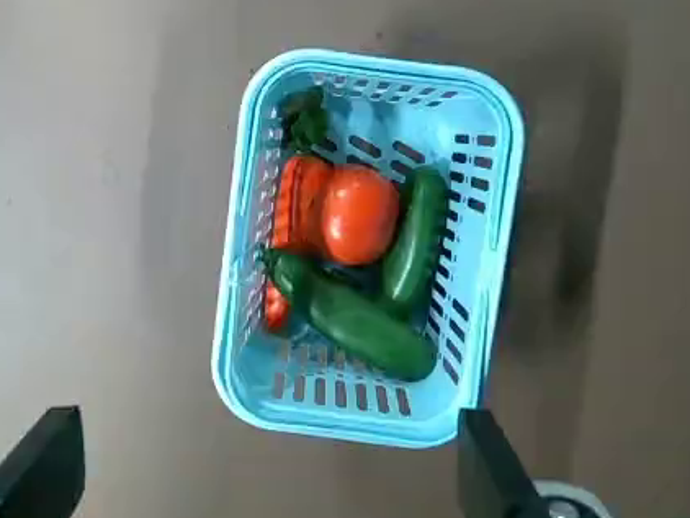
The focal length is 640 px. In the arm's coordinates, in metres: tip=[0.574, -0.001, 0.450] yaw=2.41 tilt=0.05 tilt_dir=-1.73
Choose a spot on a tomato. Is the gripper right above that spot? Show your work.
Tomato: pixel (357, 214)
Going straight down, the gripper lands at: (313, 220)
Offset right in the picture ~ 0.037 m
Offset up in the picture ~ 0.007 m
Picture right, in the arm's axes = (cos(yaw), sin(yaw)) = (cos(2.41), sin(2.41)) = (-0.744, 0.668)
Picture up, in the arm's axes = (-sin(yaw), cos(yaw)) = (-0.668, -0.744)
Move = offset right * picture right + offset up * picture up = 0.037 * (-0.744, 0.668) + 0.007 * (-0.668, -0.744) = (-0.032, 0.020) m
New position = tip + move = (0.574, -0.001) + (-0.032, 0.020) = (0.542, 0.019) m
Distance to move = sqrt((-0.032)**2 + 0.020**2) = 0.038 m
Lined up (within 0.02 m)? 0.038 >= 0.02, so no
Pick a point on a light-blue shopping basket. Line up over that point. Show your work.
Light-blue shopping basket: pixel (381, 67)
Going straight down, the gripper lands at: (313, 220)
Offset right in the picture ~ 0.050 m
Offset up in the picture ~ 0.118 m
Picture right, in the arm's axes = (cos(yaw), sin(yaw)) = (cos(2.41), sin(2.41)) = (-0.744, 0.668)
Picture up, in the arm's axes = (-sin(yaw), cos(yaw)) = (-0.668, -0.744)
Move = offset right * picture right + offset up * picture up = 0.050 * (-0.744, 0.668) + 0.118 * (-0.668, -0.744) = (-0.116, -0.054) m
New position = tip + move = (0.574, -0.001) + (-0.116, -0.054) = (0.458, -0.055) m
Distance to move = sqrt((-0.116)**2 + (-0.054)**2) = 0.128 m
Lined up already (within 0.02 m)? 0.128 >= 0.02, so no
